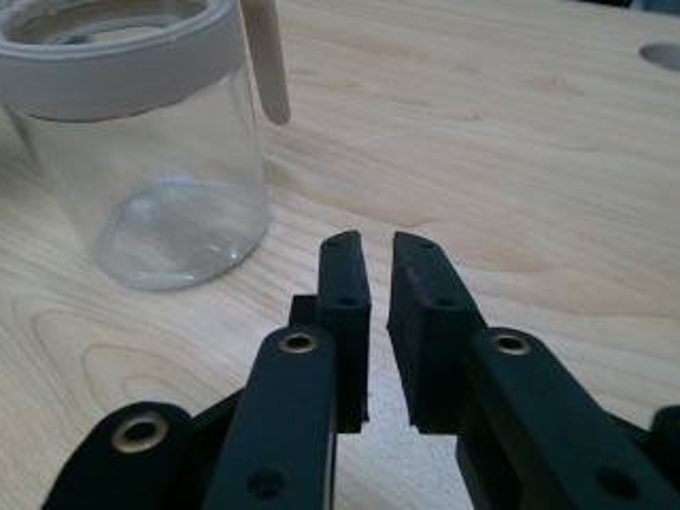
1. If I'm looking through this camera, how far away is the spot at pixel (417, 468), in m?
About 0.133 m.
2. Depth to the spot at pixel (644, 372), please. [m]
It's 0.153 m away.
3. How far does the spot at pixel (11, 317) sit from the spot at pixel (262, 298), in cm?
That's roughly 9.5 cm.
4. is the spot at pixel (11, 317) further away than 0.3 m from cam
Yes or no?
no
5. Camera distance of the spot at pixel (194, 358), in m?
Approximately 0.160 m.
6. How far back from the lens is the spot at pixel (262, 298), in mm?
Roughly 178 mm from the viewpoint.
